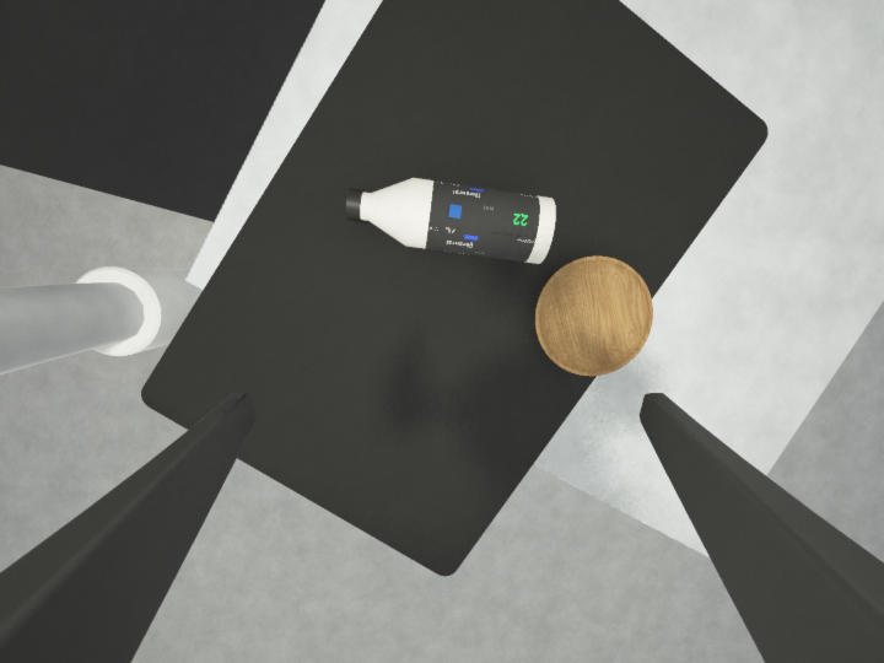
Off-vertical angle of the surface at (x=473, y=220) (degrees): 83
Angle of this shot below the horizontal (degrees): 82
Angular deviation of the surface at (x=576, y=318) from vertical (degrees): 90
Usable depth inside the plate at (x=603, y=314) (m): 0.012
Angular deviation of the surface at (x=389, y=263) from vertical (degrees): 90
